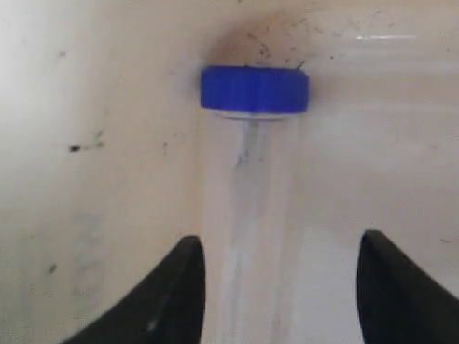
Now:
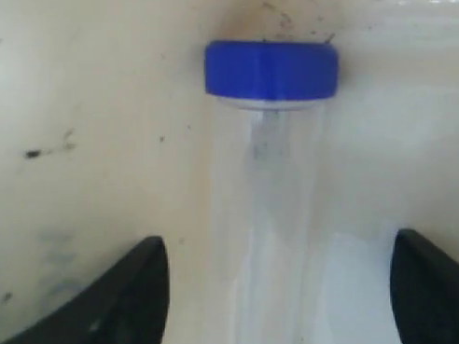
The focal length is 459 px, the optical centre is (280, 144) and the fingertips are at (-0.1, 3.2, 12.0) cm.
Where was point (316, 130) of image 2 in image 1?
[291, 140]
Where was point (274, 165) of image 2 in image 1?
[256, 168]
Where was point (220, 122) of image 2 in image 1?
[210, 132]
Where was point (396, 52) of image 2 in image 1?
[353, 77]
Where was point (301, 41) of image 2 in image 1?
[277, 67]
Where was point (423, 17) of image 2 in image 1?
[373, 49]
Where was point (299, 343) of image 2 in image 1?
[277, 327]
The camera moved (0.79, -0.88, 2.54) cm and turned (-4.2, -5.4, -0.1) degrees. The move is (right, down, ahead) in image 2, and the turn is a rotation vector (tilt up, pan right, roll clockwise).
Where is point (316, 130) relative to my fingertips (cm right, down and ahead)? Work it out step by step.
In image 1: (291, 140)
Lens distortion: small
Without the rotation = (291, 140) rotated by (4.2, 5.4, 0.1) degrees = (335, 106)
Disparity in y = 106 - 130 = -24 px
Pixels from centre = 106 - 144 = -38 px
Depth = (focal length * move down - pixels from centre * move ahead) / disparity = (459 * (-0.88) - (-38) * 2.54) / (-24) = (-403.92 - (-96.52)) / (-24) = -307.4 / (-24) = 12.8 cm
Right of the camera = (x - centre x) * depth / focal length = (316 - 280) * 12.8 / 459 = 1.0 cm
Down from the camera = (y - centre y) * depth / focal length = (130 - 144) * 12.8 / 459 = -0.4 cm
Offset = (right, down, depth) - fingertips = (1.0, -0.4, 12.8) - (-0.1, 3.2, 12.0) = (1.1, -3.6, 0.8) cm
If I closed now, would that point be between the fingertips? no
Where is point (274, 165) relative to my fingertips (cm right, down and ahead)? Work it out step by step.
In image 1: (256, 168)
Lens distortion: small
Without the rotation = (256, 168) rotated by (4.2, 5.4, 0.1) degrees = (299, 134)
Disparity in y = 134 - 165 = -31 px
Pixels from centre = 134 - 144 = -10 px
Depth = (focal length * move down - pixels from centre * move ahead) / disparity = (459 * (-0.88) - (-10) * 2.54) / (-31) = (-403.92 - (-25.4)) / (-31) = -378.52 / (-31) = 12.2 cm
Right of the camera = (x - centre x) * depth / focal length = (274 - 280) * 12.2 / 459 = -0.2 cm
Down from the camera = (y - centre y) * depth / focal length = (165 - 144) * 12.2 / 459 = 0.6 cm
Offset = (right, down, depth) - fingertips = (-0.2, 0.6, 12.2) - (-0.1, 3.2, 12.0) = (-0.1, -2.6, 0.2) cm
If I closed now, would that point be between the fingertips? no
